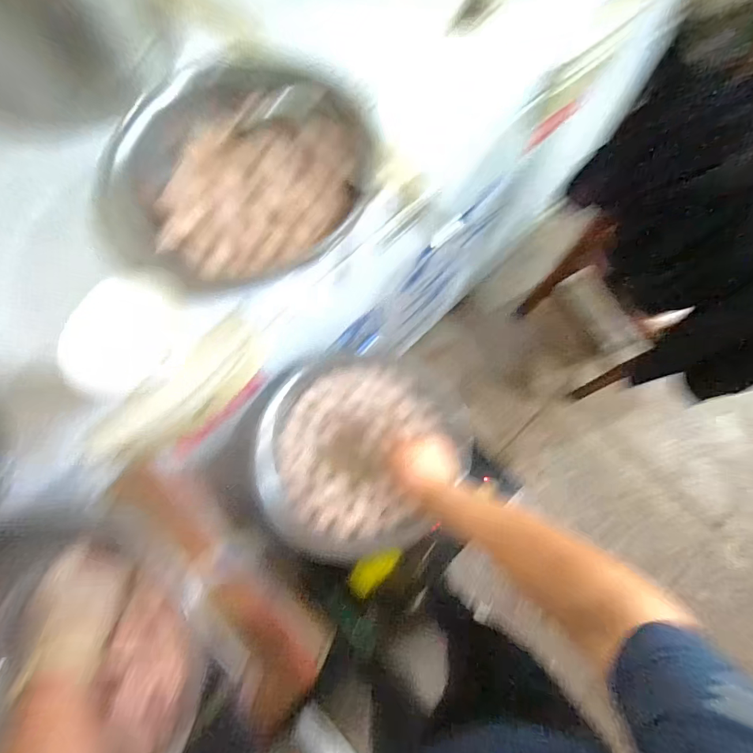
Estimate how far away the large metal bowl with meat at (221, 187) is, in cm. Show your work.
Edge pixels: (97, 174), (375, 172)
Real size: about 35.1 cm
Size in the image = sqrt((375 - 97)^2 + (174 - 172)^2) = 278 px
Focal length: about 410 px
Depth = focal length * real size / size in the image = 410 * 35.1 / 278 = 51.8 cm
